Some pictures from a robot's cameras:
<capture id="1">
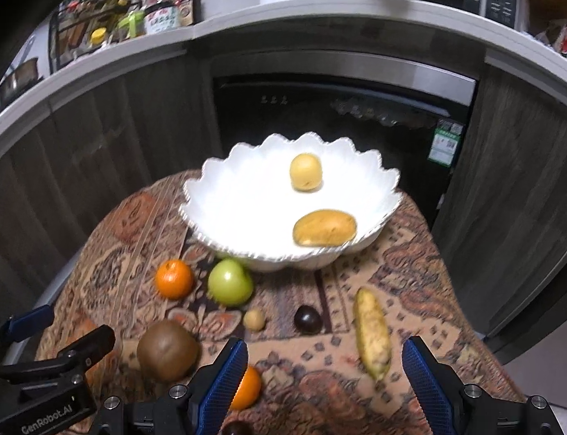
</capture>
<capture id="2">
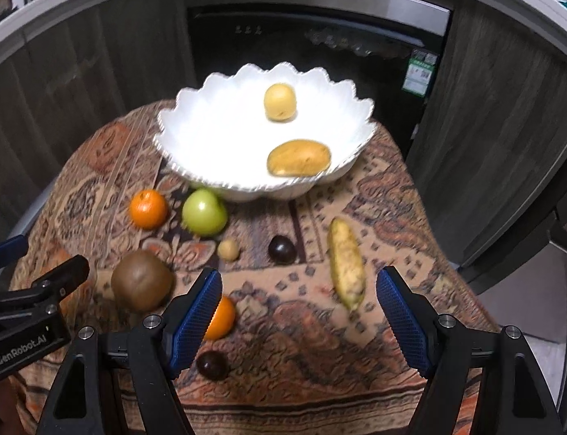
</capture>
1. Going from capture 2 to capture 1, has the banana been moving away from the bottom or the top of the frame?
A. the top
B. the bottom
A
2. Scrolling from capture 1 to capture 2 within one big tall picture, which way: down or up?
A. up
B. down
B
